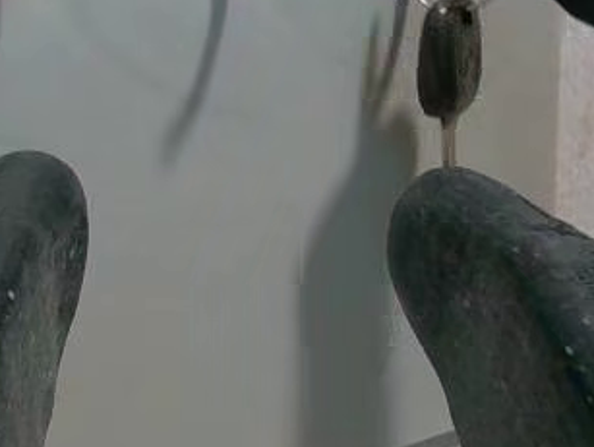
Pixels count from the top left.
Need the farther of the dark key at (447, 51) and the spot at pixel (579, 138) from the camera.
(a) the spot at pixel (579, 138)
(b) the dark key at (447, 51)
Answer:
a
how far away is the spot at pixel (196, 122) from the camera in this shot
(a) 3.2 cm
(b) 11.2 cm
(c) 20.9 cm
(d) 6.0 cm
Answer:
c
Can you tell if the spot at pixel (469, 347) is more than 20 cm away from the camera?
(a) No
(b) Yes
Answer:
a
Estimate how far from the lens the spot at pixel (490, 271) is.
(a) 4.6 cm
(b) 8.3 cm
Answer:
b
The dark key at (447, 51) and the spot at pixel (175, 426): distance?
(a) 3.1 cm
(b) 5.1 cm
(c) 8.3 cm
(d) 13.5 cm
Answer:
d
Compute the norm of the vector from the spot at pixel (469, 347) to the spot at pixel (196, 122).
(a) 28.5 cm
(b) 13.4 cm
Answer:
b
How much distance separates the camera from the spot at pixel (57, 2)?
(a) 7.4 cm
(b) 18.1 cm
(c) 11.6 cm
Answer:
b
